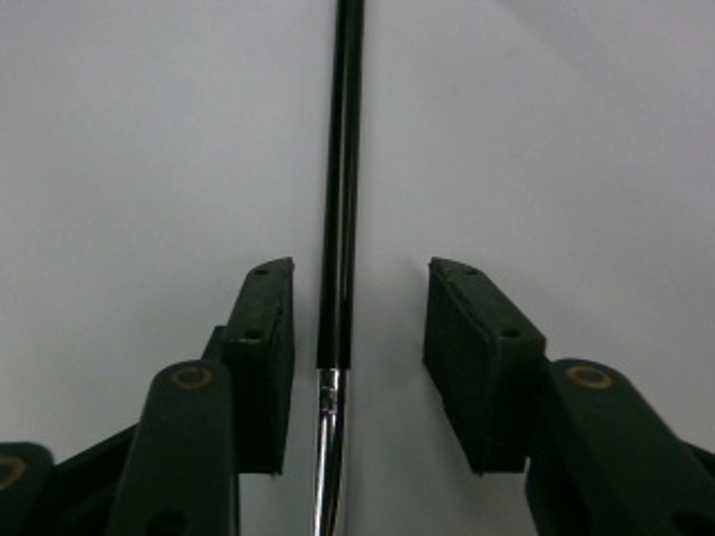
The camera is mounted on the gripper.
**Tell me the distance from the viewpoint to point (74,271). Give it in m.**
About 0.112 meters.

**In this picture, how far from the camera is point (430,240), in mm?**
About 119 millimeters.

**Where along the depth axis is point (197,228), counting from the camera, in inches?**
About 4.6 inches.

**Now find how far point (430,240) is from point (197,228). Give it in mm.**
About 57 millimeters.

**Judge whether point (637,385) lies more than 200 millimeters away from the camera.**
No.

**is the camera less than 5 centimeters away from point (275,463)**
No.

